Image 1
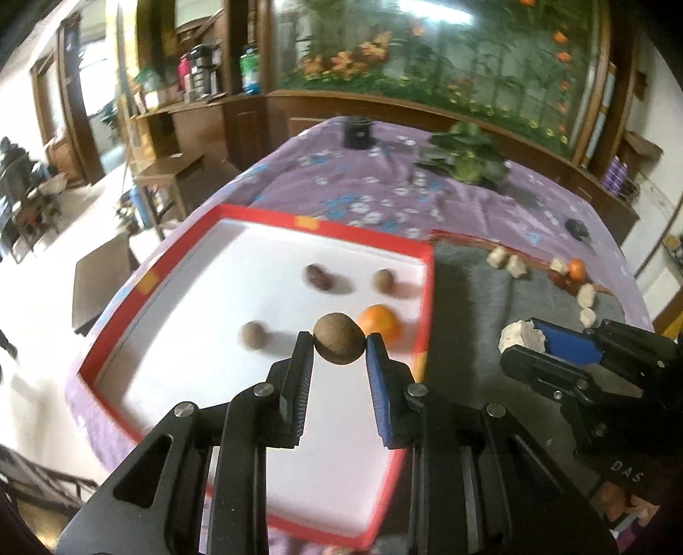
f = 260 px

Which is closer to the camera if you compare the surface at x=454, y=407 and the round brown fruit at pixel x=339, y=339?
The surface at x=454, y=407.

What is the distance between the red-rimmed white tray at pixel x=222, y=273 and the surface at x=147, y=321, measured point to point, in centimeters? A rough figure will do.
9cm.

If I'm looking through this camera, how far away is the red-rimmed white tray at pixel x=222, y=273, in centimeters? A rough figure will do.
25cm.

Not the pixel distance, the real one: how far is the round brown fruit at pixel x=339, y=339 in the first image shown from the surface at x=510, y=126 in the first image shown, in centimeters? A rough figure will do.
151cm.

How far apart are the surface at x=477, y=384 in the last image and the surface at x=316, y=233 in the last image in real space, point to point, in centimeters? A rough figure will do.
22cm.

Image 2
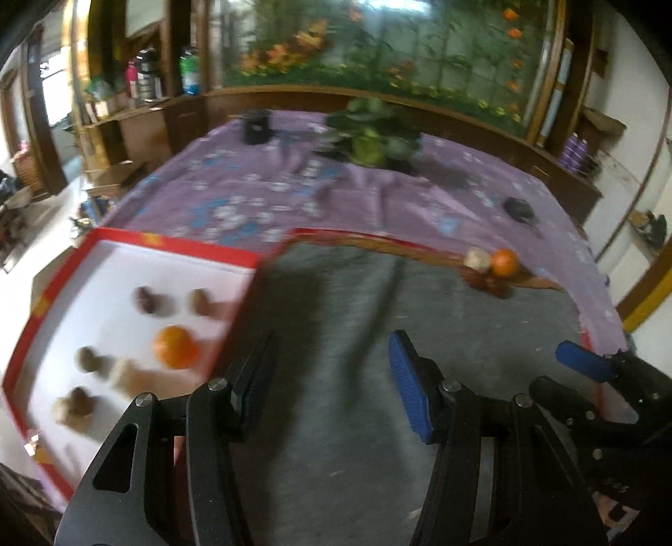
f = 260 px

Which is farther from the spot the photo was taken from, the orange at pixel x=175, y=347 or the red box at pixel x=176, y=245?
The red box.

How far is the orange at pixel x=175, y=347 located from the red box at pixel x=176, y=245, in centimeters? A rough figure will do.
12cm.

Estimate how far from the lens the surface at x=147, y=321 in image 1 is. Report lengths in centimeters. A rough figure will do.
21cm.

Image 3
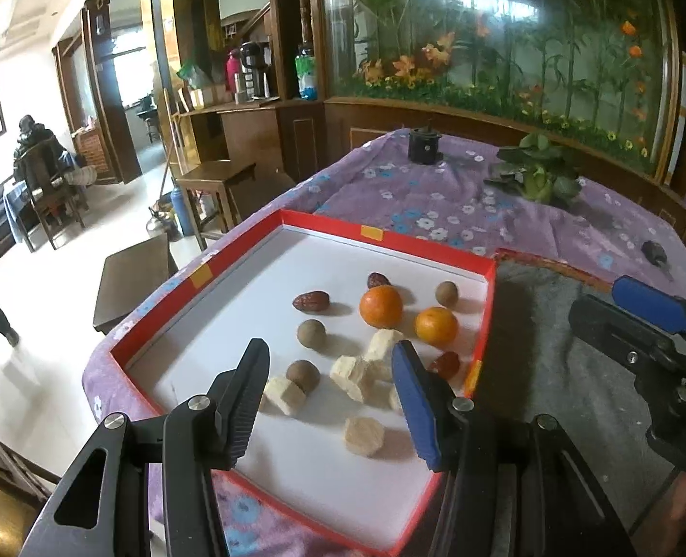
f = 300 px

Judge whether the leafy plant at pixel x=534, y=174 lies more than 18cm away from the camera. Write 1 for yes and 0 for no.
1

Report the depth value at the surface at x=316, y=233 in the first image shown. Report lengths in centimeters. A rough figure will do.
29cm.

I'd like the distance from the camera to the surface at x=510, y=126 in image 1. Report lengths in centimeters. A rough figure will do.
99cm.

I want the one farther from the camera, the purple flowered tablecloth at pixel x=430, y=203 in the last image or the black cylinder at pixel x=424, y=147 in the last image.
The black cylinder.

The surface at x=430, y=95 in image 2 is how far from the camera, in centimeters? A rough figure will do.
99cm.

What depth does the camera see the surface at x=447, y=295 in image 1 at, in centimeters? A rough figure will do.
25cm.

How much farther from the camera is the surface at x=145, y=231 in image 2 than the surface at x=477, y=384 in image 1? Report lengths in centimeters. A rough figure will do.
8cm.

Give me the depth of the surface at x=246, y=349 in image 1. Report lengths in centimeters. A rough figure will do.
20cm.

